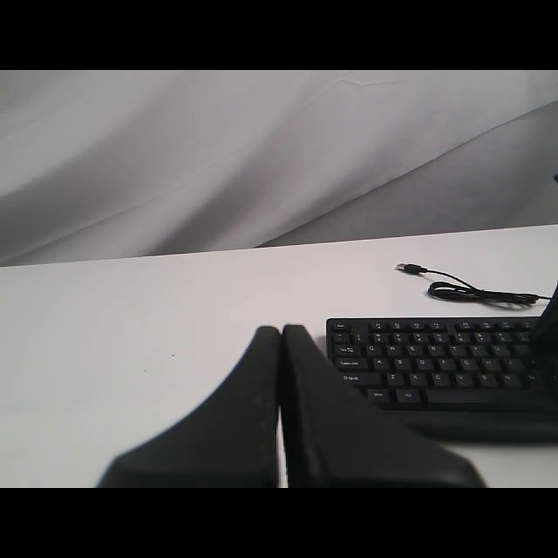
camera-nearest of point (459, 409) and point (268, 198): Point (459, 409).
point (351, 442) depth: 6.1 centimetres.
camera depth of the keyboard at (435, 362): 37.5 centimetres.
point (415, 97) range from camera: 71.9 centimetres.
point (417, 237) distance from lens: 64.6 centimetres.
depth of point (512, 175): 80.9 centimetres.
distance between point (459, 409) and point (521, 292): 24.3 centimetres.
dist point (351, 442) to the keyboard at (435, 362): 34.4 centimetres.
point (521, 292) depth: 51.8 centimetres.
